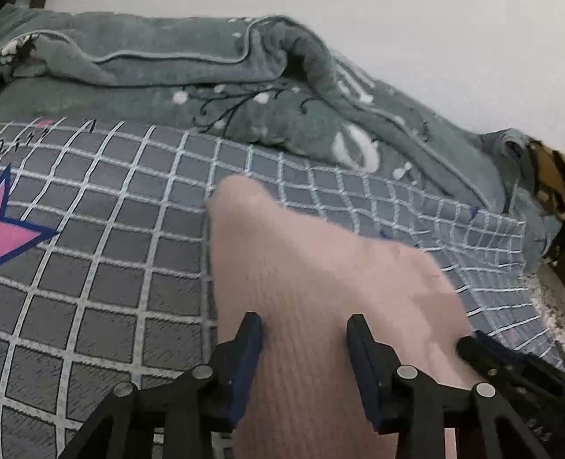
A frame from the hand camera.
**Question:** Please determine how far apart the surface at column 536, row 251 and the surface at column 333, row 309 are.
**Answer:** 73 centimetres

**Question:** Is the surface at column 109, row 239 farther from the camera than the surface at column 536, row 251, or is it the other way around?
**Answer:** The surface at column 536, row 251

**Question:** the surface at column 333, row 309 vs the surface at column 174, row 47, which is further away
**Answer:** The surface at column 174, row 47

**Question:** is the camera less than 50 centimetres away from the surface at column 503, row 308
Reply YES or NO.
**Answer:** YES

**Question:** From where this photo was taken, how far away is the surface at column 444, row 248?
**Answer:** 37 centimetres

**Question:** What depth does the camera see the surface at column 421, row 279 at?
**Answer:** 20 centimetres

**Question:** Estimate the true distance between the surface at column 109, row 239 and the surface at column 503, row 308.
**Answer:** 53 centimetres

